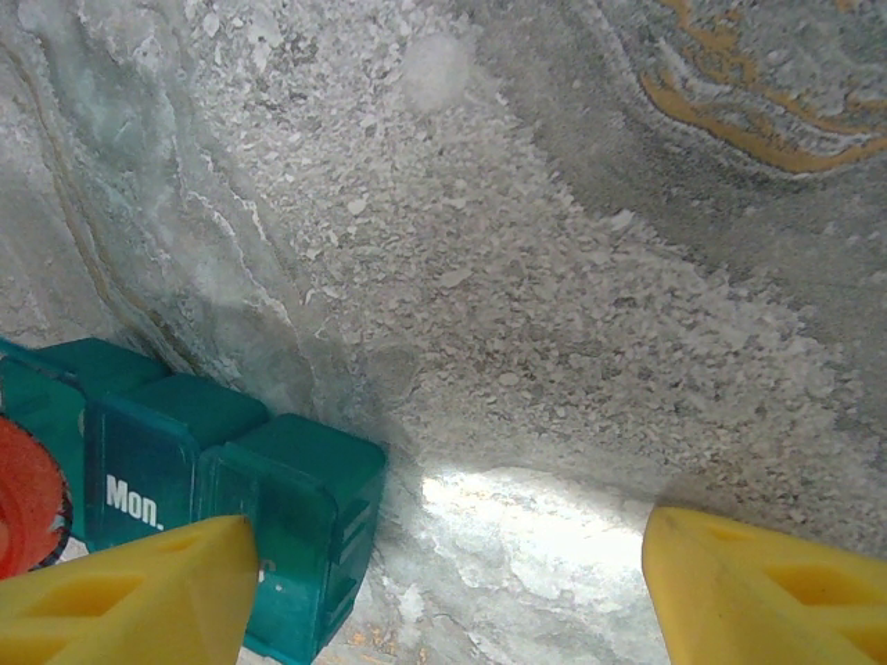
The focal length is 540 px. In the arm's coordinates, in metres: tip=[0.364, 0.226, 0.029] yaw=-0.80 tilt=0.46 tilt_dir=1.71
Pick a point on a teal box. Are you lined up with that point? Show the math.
Teal box: at (306, 481)
Spot straight below the gripper: (475, 503)
Error right in the image ~ -0.022 m
Error up in the image ~ 0.012 m
Image right, in the arm's axes = (cos(yaw), sin(yaw)) = (cos(-0.80), sin(-0.80)) = (0.697, -0.717)
Image up, in the arm's axes = (-sin(yaw), cos(yaw)) = (0.717, 0.697)
Move = error right * image right + error up * image up = -0.022 * (0.697, -0.717) + 0.012 * (0.717, 0.697) = (-0.007, 0.024) m
Goal = tip + move = (0.364, 0.226) + (-0.007, 0.024) = (0.357, 0.250) m
Distance to move = sqrt((-0.007)**2 + 0.024**2) = 0.025 m
Lined up (within 0.02 m)? 0.025 >= 0.02, so no
